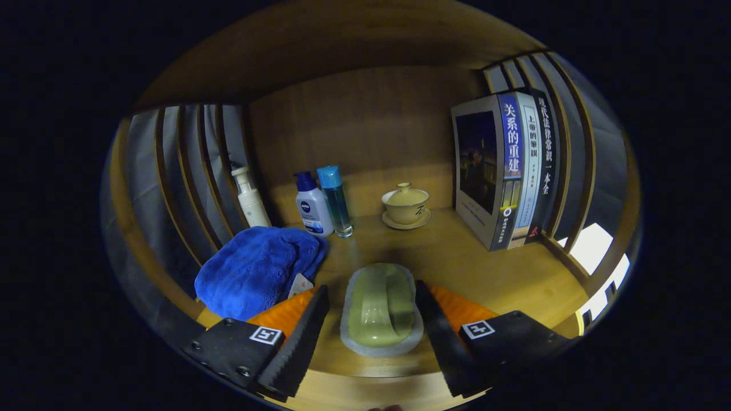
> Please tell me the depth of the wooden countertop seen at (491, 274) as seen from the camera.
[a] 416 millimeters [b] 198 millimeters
[b]
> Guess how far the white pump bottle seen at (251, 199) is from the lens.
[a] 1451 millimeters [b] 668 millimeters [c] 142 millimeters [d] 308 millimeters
[d]
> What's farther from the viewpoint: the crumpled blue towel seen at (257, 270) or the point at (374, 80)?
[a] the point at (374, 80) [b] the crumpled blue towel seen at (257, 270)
[a]
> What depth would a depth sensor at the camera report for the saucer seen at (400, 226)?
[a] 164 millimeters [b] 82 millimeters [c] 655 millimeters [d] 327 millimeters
[d]
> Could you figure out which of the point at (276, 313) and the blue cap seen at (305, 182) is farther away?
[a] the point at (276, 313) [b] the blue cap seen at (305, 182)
[b]
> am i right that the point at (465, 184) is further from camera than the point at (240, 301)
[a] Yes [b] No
[a]
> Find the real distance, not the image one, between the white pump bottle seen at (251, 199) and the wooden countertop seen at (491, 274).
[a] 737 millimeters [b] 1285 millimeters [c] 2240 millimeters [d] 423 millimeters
[d]
